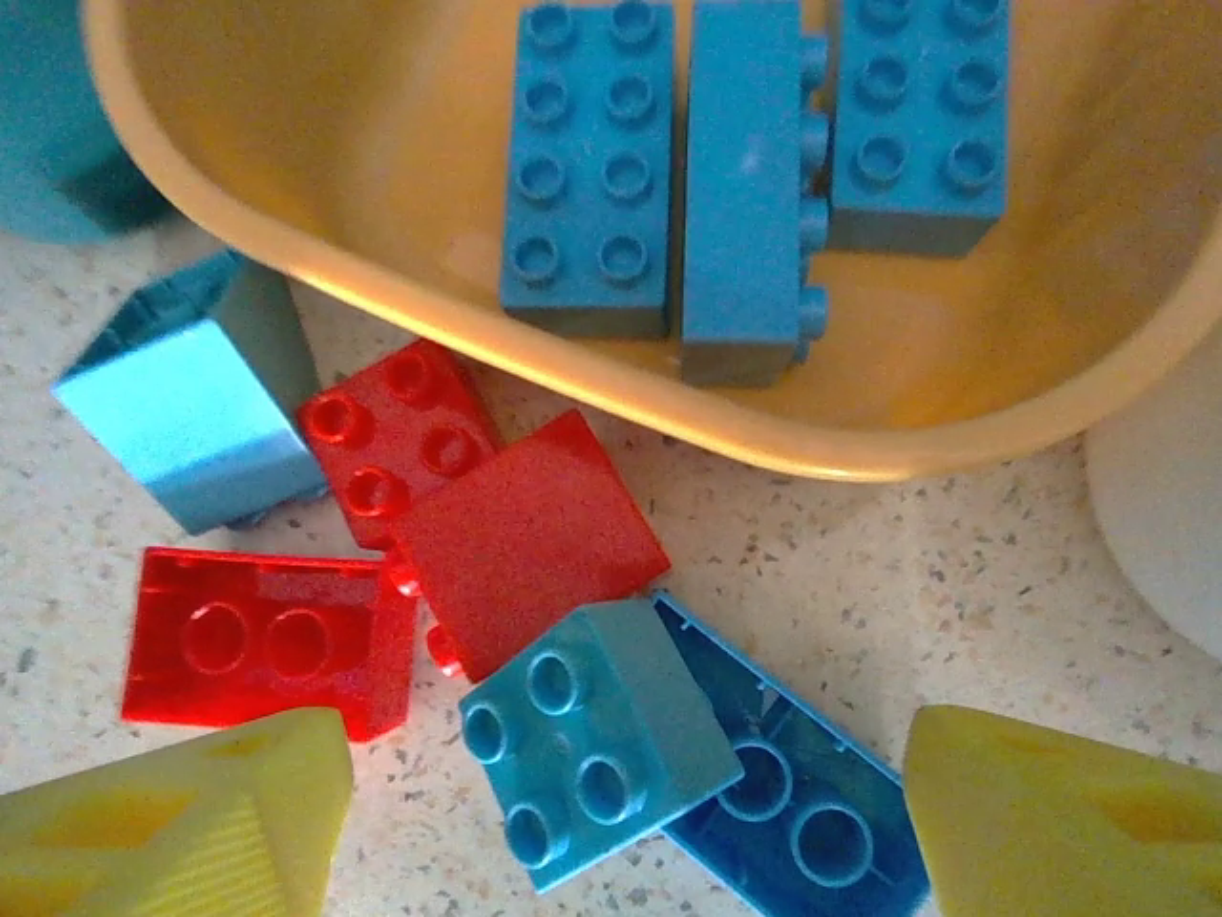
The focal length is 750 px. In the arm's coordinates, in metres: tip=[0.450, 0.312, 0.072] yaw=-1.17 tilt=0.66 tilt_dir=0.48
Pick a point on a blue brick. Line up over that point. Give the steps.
Blue brick: at (592, 755)
Spot straight below the gripper: (629, 731)
Error right in the image ≈ -0.006 m
Error up in the image ≈ -0.004 m
Image right, in the arm's axes = (cos(yaw), sin(yaw)) = (cos(-1.17), sin(-1.17)) = (0.390, -0.921)
Image up, in the arm's axes = (-sin(yaw), cos(yaw)) = (0.921, 0.390)
Move = error right × image right + error up × image up = -0.006 × (0.390, -0.921) + (-0.004) × (0.921, 0.390) = (-0.006, 0.004) m
Target = tip + move = (0.450, 0.312) + (-0.006, 0.004) = (0.444, 0.316) m
Length of the move = √((-0.006)² + 0.004²) = 0.007 m
Lined up to begin with (within 0.02 m)? 0.007 < 0.02, so yes
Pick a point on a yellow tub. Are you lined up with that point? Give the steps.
Yellow tub: at (325, 134)
Spot straight below the gripper: (629, 731)
Error right in the image ≈ -0.063 m
Error up in the image ≈ 0.115 m
Image right, in the arm's axes = (cos(yaw), sin(yaw)) = (cos(-1.17), sin(-1.17)) = (0.390, -0.921)
Image up, in the arm's axes = (-sin(yaw), cos(yaw)) = (0.921, 0.390)
Move = error right × image right + error up × image up = -0.063 × (0.390, -0.921) + 0.115 × (0.921, 0.390) = (0.081, 0.103) m
Target = tip + move = (0.450, 0.312) + (0.081, 0.103) = (0.531, 0.415) m
Length of the move = √(0.081² + 0.103²) = 0.131 m
Lined up (within 0.02 m)? 0.131 ≥ 0.02, so no
